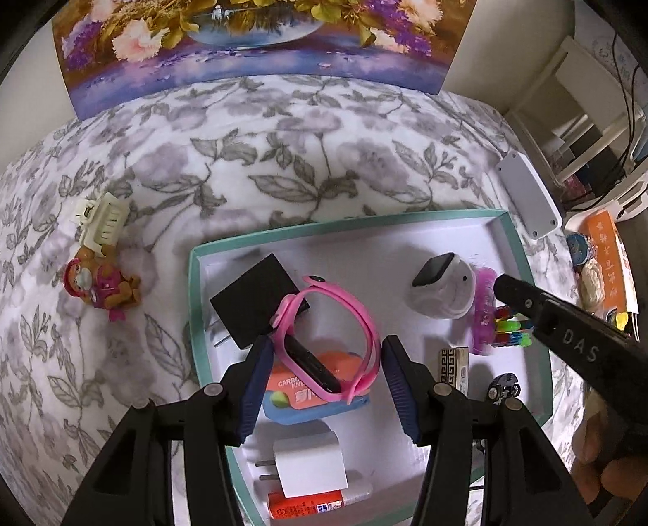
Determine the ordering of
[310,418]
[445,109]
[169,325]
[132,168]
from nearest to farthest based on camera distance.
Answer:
[310,418] < [169,325] < [132,168] < [445,109]

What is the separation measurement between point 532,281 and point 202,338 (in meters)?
0.30

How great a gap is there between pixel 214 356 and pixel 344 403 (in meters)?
0.09

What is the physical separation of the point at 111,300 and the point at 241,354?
0.363 ft

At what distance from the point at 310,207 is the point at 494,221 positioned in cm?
19.9

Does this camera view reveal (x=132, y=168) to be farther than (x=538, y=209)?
No

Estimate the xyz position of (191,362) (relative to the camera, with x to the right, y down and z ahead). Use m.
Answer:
(-0.097, 0.071, 0.156)

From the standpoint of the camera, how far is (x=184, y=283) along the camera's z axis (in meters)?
0.17

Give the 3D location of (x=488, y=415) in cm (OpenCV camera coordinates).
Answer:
(5.6, 5.1, 6.1)

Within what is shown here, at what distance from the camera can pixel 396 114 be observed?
0.28 m

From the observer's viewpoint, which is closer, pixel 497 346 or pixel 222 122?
pixel 497 346

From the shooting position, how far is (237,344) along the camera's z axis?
0.14 metres

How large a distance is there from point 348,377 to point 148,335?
0.501ft

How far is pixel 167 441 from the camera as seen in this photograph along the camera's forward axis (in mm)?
58

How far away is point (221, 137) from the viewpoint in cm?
22.4

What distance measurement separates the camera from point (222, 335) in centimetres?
16.5

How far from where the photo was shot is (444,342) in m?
0.19

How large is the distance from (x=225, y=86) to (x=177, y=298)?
273 mm

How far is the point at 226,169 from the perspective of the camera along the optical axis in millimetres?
213

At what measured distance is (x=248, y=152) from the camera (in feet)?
0.72

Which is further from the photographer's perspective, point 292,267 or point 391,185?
point 391,185

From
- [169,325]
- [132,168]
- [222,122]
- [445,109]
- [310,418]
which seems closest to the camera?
[310,418]

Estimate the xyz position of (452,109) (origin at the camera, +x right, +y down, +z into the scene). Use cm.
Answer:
(20.6, -25.2, 31.7)
